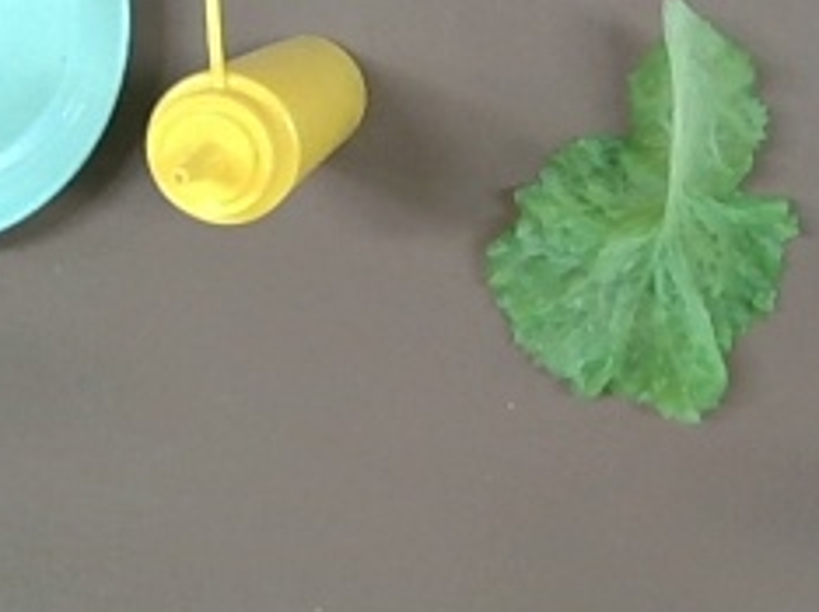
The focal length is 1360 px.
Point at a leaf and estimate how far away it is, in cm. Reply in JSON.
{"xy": [642, 257], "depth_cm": 54.2}
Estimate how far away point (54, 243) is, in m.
0.572
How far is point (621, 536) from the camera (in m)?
0.590
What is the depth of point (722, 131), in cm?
52.5
